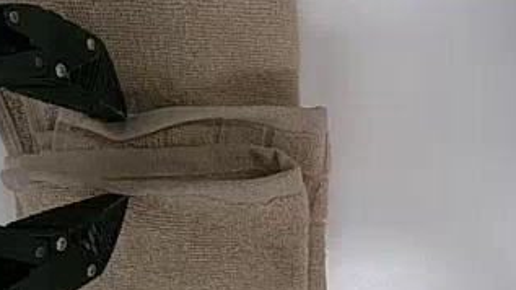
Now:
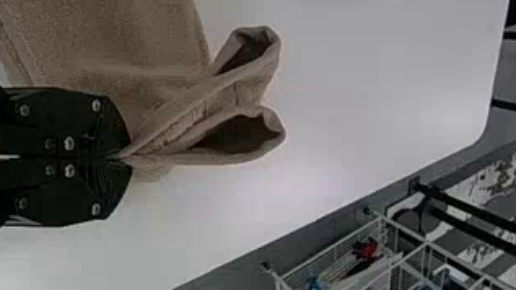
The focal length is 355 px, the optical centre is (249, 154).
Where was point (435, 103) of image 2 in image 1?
out of view
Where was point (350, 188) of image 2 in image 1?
out of view
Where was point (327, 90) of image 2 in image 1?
[479, 271]
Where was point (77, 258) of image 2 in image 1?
out of view
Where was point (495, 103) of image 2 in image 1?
out of view
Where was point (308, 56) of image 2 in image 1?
[462, 221]
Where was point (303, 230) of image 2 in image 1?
out of view
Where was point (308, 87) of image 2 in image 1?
[450, 262]
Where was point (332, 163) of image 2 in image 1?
out of view
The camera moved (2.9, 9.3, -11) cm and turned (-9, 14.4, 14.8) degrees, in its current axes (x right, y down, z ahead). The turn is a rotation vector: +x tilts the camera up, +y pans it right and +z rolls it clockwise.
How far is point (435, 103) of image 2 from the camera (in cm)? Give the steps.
In image 1: out of view, so can't triangulate
Estimated depth ≈ 61.4 cm
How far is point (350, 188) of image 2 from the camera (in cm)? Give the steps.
In image 1: out of view, so can't triangulate
Estimated depth ≈ 57.1 cm
